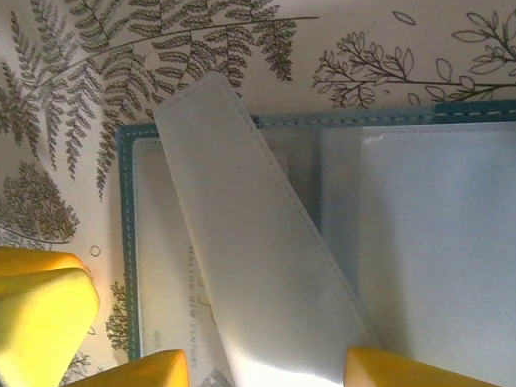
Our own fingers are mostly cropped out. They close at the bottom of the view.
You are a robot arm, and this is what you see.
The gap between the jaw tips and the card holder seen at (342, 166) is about 51 mm.
